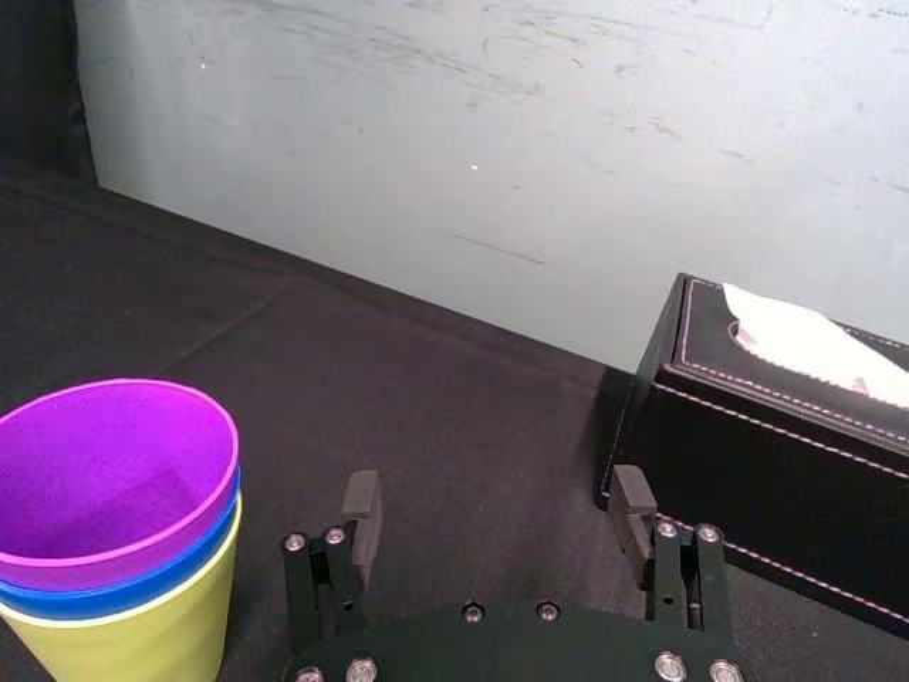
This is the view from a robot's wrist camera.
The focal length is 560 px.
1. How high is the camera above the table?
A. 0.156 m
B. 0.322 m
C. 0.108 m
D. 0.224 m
D. 0.224 m
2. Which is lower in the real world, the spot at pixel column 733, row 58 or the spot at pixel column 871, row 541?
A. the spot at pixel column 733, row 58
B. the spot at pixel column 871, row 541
B. the spot at pixel column 871, row 541
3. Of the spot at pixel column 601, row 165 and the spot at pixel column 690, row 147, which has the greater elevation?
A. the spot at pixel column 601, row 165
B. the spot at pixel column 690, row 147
B. the spot at pixel column 690, row 147
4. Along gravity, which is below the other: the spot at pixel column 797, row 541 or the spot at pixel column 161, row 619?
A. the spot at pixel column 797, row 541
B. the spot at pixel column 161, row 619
A. the spot at pixel column 797, row 541
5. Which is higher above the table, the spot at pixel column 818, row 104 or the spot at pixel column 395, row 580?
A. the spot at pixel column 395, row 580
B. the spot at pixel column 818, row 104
B. the spot at pixel column 818, row 104
